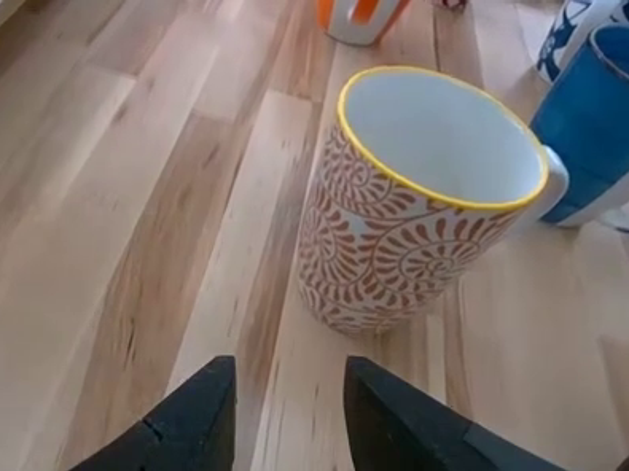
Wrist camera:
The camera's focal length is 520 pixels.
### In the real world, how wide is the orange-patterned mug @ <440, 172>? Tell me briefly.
Around 11.2 centimetres, I'd say.

